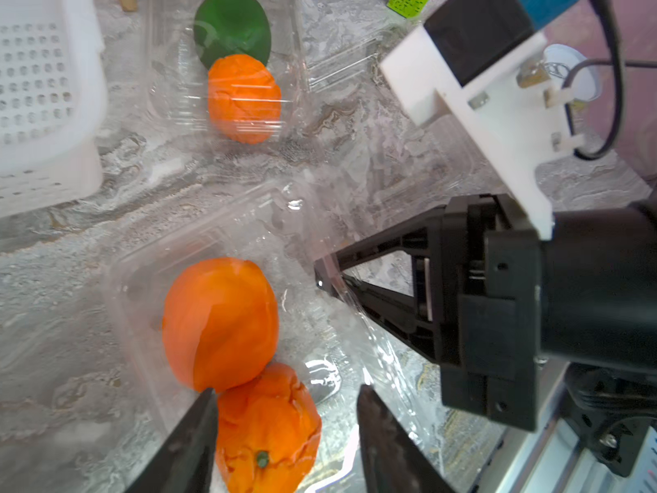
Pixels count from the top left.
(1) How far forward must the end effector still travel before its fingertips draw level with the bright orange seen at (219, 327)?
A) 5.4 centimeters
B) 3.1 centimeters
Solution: A
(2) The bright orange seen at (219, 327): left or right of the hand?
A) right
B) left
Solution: B
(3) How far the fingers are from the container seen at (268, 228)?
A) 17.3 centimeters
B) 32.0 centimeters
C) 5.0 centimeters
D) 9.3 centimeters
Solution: A
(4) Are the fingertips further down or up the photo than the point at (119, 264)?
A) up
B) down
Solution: B
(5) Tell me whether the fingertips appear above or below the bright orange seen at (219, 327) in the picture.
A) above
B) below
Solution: B
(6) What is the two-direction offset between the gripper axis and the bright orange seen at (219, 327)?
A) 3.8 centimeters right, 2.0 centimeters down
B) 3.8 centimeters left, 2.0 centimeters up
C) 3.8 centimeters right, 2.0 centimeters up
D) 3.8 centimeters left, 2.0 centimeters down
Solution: D
